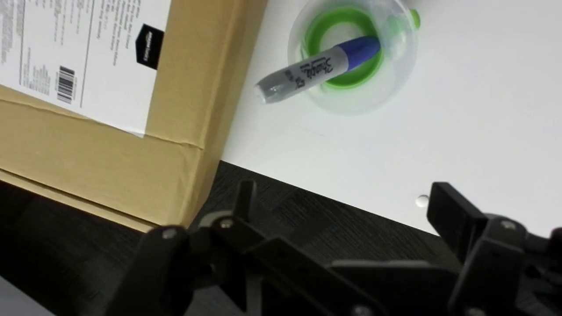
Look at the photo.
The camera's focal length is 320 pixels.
From the camera's viewpoint, is the cup at pixel <398, 72> closer in than the pen at pixel <314, 72>?

No.

The surface at <113, 233> vs the surface at <166, 223>, which is nearer the lens?

surface at <166, 223>

Ranking the surface at <214, 299> and the surface at <19, 12> by distance from the camera, which comes out farther?

surface at <214, 299>

